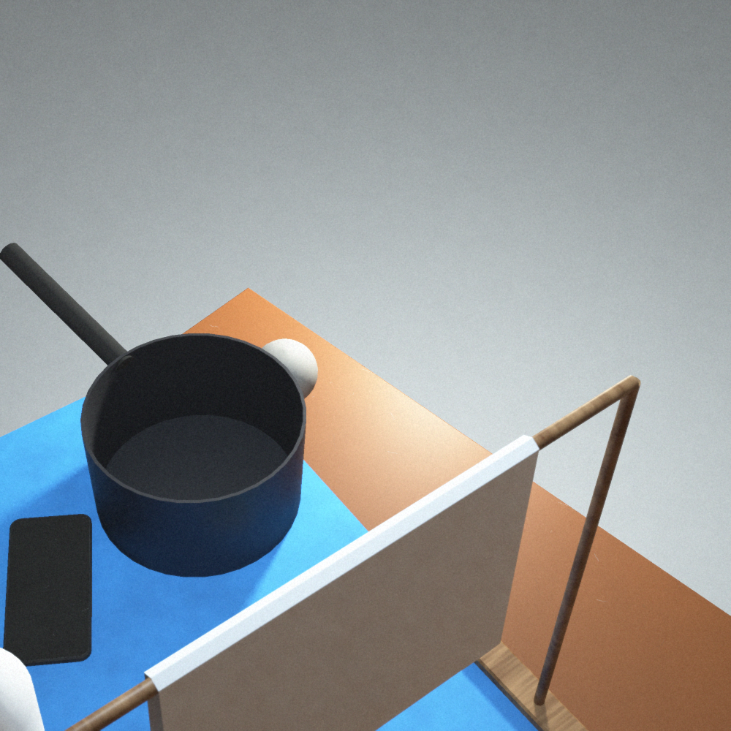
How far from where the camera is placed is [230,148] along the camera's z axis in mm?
2641

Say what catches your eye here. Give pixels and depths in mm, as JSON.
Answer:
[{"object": "phone", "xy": [49, 590], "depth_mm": 1188}]

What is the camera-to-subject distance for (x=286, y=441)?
130.1 centimetres

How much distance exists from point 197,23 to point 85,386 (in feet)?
3.527

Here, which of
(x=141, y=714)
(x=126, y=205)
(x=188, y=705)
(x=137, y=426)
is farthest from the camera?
(x=126, y=205)

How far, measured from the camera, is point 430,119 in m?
2.741

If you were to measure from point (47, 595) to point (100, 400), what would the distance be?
0.182 m

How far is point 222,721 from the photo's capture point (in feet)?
2.427

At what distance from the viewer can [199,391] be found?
51.85 inches

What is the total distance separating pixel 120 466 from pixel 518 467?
0.599 m

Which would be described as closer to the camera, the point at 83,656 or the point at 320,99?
the point at 83,656

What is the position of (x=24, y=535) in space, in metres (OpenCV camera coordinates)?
(-0.312, 0.155, 1.227)

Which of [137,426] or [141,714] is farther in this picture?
[137,426]

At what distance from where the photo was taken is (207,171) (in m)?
2.590

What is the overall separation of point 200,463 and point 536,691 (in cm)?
39.3

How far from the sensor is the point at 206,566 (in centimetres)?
120.3

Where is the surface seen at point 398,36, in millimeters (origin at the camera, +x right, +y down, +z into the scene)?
(71, -721, 2940)

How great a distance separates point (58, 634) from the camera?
1.159m
